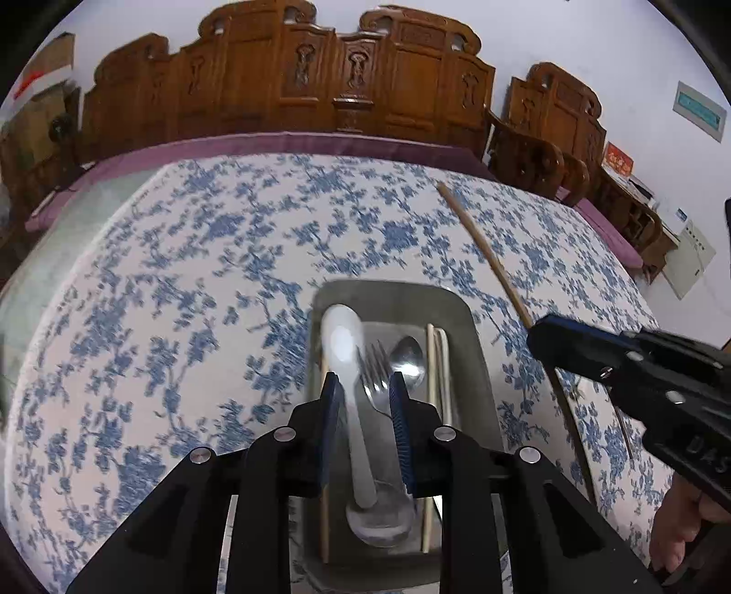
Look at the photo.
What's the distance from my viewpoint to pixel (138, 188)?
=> 0.378 m
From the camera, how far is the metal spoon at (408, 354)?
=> 0.219 m
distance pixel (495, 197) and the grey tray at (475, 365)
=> 0.447 m
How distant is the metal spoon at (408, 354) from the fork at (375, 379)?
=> 0.033 m
